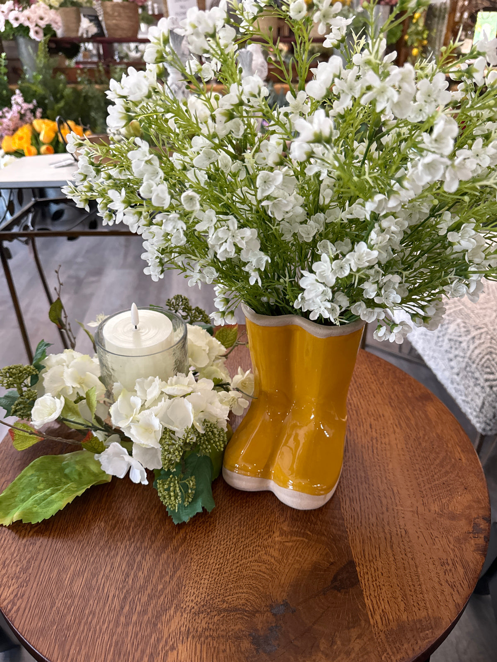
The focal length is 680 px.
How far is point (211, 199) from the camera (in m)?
0.547
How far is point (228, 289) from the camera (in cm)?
61.8
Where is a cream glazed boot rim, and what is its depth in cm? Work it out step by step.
Location: (301, 324)
Edges: (243, 313), (361, 327)
Apparent span = sqrt((361 - 243)**2 + (327 - 313)**2) = 119 px
Actual span ~ 11.2 cm
Distance = focal length * actual span / apparent span = 680 * 11.2 / 119 = 64.0 cm
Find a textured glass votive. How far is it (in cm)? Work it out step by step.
Location: (141, 347)
Edges: (98, 357), (187, 337)
Apparent span = sqrt((187 - 98)**2 + (357 - 337)**2) = 91 px
Actual span ~ 9.7 cm
Distance = focal length * actual span / apparent span = 680 * 9.7 / 91 = 72.5 cm
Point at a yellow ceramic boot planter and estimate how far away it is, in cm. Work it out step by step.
Location: (294, 409)
Edges: (280, 500), (308, 320)
Apparent span = sqrt((308 - 280)**2 + (500 - 320)**2) = 182 px
Actual span ~ 18.8 cm
Distance = focal length * actual span / apparent span = 680 * 18.8 / 182 = 70.2 cm
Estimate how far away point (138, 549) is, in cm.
65.3
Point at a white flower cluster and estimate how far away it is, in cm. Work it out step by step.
Location: (144, 402)
Edges: (31, 413), (252, 392)
Apparent span = sqrt((252 - 31)**2 + (413 - 392)**2) = 222 px
Actual span ~ 22.5 cm
Distance = focal length * actual span / apparent span = 680 * 22.5 / 222 = 68.9 cm
